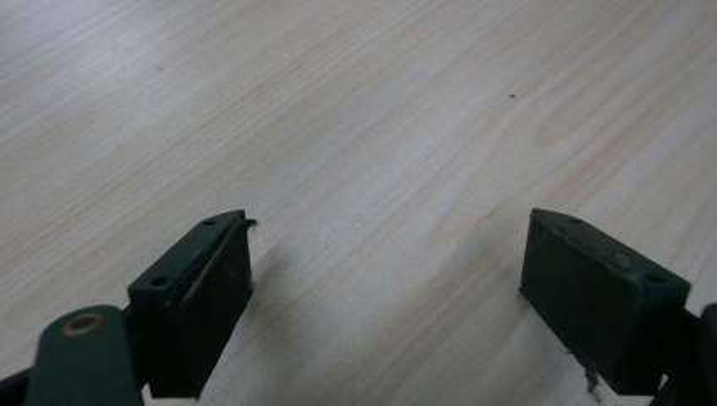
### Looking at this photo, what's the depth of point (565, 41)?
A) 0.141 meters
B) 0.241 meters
A

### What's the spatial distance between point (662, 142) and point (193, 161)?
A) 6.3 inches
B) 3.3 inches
A

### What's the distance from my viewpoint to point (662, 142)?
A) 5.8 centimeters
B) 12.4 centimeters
B

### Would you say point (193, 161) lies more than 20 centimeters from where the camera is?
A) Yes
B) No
B

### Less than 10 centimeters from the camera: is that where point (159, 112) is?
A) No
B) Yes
A

